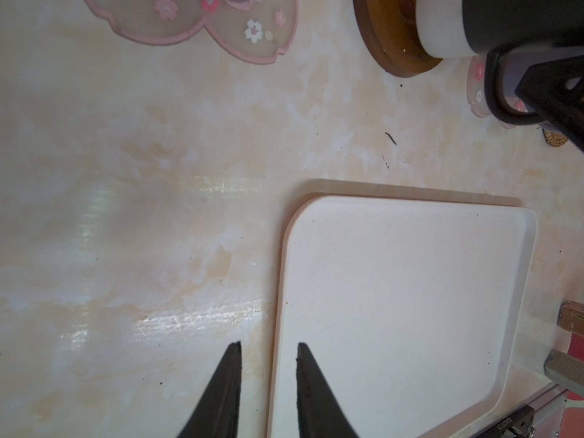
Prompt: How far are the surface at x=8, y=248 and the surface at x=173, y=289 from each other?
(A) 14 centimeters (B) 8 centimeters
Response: B

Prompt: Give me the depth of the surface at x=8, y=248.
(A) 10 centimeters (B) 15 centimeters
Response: A

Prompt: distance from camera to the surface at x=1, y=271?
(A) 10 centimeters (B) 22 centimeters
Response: A

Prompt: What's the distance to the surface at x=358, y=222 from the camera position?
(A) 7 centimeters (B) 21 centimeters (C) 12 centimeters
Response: B

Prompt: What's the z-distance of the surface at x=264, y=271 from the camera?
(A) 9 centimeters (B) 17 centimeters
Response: B

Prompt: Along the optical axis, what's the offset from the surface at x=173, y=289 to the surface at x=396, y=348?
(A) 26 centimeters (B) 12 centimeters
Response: B

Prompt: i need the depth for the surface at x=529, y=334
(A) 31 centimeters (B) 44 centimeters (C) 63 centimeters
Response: B

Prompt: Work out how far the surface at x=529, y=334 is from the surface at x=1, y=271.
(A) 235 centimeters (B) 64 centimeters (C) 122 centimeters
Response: B

